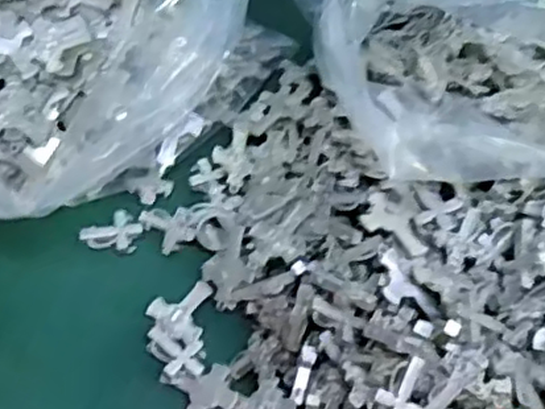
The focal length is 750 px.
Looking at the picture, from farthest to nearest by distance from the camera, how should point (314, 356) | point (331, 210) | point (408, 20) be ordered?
point (408, 20)
point (331, 210)
point (314, 356)

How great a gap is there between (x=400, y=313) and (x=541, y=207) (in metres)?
0.092

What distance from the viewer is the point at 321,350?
0.369m

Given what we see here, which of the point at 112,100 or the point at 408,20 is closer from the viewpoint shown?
the point at 112,100

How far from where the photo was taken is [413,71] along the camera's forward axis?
45.4cm

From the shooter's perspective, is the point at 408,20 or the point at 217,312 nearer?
the point at 217,312

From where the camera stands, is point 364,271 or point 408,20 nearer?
point 364,271

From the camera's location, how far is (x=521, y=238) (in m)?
0.384

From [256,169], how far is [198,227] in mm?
53

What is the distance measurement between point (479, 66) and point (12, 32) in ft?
0.899

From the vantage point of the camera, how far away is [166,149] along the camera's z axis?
44.9 cm

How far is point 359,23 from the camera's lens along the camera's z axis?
0.371 metres

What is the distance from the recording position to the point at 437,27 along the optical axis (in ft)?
1.567

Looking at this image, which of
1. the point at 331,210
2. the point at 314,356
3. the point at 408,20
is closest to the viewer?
the point at 314,356

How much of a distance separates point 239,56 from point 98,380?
0.728 ft

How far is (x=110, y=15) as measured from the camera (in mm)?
460

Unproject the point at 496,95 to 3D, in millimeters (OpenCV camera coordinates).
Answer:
(127, -62, 448)

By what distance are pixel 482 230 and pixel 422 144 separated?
53mm

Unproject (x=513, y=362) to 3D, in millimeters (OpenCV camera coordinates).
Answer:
(110, 73, 353)

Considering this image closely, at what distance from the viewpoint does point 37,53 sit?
0.434 m

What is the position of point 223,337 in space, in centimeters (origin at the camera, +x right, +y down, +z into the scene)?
(-2.7, 7.1, 39.9)

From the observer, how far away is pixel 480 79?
17.97 inches

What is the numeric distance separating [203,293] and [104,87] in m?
0.138
